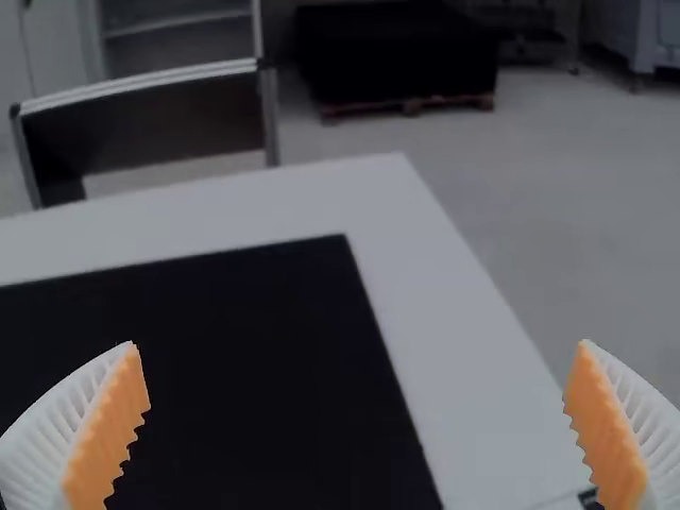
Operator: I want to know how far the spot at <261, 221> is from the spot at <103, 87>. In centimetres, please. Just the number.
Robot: 87
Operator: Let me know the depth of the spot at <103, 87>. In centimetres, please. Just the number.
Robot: 147
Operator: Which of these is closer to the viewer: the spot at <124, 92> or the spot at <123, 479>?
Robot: spot at <123, 479>
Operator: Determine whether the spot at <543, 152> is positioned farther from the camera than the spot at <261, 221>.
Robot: Yes.
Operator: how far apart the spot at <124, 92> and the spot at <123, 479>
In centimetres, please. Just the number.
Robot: 121
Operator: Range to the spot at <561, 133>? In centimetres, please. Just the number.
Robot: 304
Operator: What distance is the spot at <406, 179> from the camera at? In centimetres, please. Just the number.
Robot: 106
